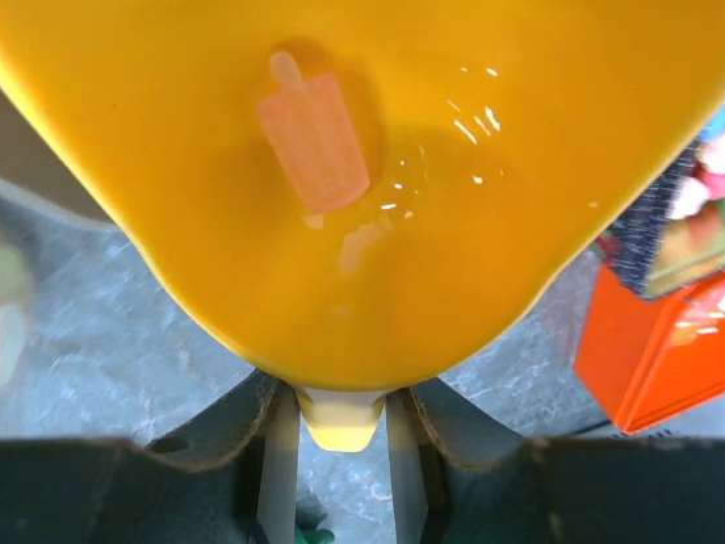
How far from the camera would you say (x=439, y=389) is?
0.335ft

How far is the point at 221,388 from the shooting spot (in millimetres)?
275

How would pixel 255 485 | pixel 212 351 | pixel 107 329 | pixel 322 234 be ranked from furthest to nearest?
1. pixel 212 351
2. pixel 107 329
3. pixel 322 234
4. pixel 255 485

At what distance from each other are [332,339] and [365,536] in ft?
1.692

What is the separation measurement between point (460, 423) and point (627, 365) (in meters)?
0.297

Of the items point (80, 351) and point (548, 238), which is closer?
point (548, 238)

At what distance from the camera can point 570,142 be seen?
0.231 ft

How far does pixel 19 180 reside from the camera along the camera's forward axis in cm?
10.7

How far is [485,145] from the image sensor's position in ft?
0.254

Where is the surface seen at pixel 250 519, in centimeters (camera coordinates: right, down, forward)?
(-1.3, 3.0, 6.1)

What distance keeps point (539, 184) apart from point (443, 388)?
4.6cm

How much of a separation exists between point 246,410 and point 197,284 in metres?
0.024

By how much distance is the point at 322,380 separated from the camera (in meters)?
0.095

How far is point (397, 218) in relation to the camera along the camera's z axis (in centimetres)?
8.8

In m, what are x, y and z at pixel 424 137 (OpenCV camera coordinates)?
(0.010, -0.021, 0.079)

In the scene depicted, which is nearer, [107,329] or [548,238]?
[548,238]

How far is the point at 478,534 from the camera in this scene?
0.053 meters

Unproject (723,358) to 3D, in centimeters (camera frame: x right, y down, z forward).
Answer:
(29.2, 7.0, 41.7)

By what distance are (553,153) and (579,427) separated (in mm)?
521

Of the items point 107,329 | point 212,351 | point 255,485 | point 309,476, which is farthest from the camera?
point 309,476

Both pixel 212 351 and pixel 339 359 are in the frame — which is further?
pixel 212 351

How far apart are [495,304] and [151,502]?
2.43 inches

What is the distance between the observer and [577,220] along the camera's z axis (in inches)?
2.93
